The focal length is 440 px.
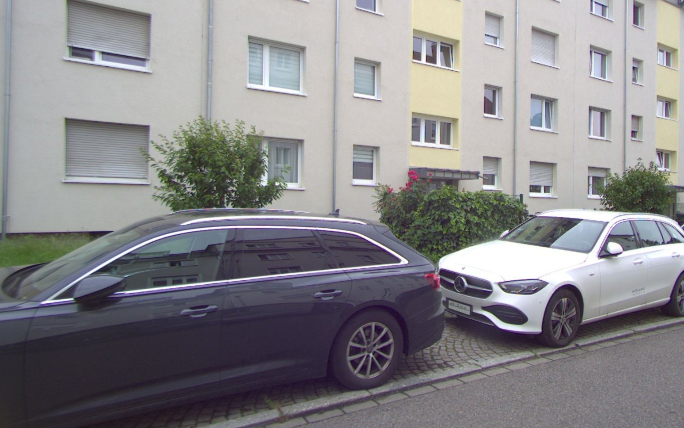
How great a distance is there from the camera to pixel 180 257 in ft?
15.3

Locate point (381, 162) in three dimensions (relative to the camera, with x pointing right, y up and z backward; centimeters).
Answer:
(133, 165, -1450)

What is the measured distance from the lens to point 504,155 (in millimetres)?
17033

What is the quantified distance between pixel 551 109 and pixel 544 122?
1.85 ft

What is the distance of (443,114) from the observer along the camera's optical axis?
1573 cm

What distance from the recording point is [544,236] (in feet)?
23.0

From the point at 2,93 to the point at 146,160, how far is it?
3.08 meters

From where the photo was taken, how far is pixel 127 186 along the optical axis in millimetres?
11253

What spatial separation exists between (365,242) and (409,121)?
47.7ft

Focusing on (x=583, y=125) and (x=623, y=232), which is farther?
(x=583, y=125)

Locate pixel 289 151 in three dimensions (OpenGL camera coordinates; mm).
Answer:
(-1595, 1858, -13554)

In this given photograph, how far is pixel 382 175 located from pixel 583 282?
9866 mm

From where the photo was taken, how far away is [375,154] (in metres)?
14.5

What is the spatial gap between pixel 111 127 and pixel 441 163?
10.4 meters

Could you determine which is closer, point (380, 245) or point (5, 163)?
point (380, 245)

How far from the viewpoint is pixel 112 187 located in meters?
11.1

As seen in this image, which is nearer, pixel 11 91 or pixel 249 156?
pixel 249 156

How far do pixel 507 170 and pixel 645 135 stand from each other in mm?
10466

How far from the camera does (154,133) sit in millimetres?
9424

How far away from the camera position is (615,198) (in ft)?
52.9

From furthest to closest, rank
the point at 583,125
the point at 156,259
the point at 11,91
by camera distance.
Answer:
1. the point at 583,125
2. the point at 11,91
3. the point at 156,259

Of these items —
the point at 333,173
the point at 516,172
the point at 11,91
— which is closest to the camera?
the point at 11,91

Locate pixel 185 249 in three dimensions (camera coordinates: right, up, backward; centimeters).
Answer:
(-158, -34, -457)
